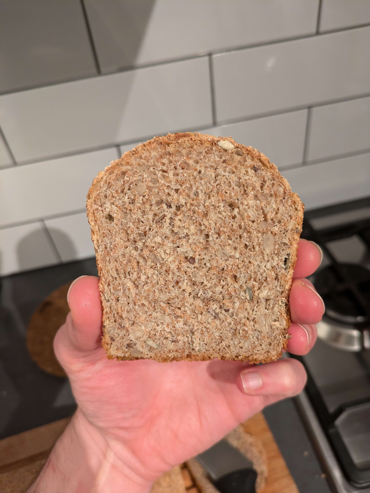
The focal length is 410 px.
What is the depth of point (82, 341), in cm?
19.0
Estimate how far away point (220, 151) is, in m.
0.182
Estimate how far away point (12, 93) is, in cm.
25.0
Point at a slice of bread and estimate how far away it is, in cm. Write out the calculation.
Location: (193, 251)
Opposite edges: (180, 134), (207, 359)
Size in pixels = √((207 - 180)² + (359 - 134)²) = 227 px
True size ≈ 10.3 cm
Depth = focal length × true size / size in pixels = 410 × 10.3 / 227 = 18.6 cm
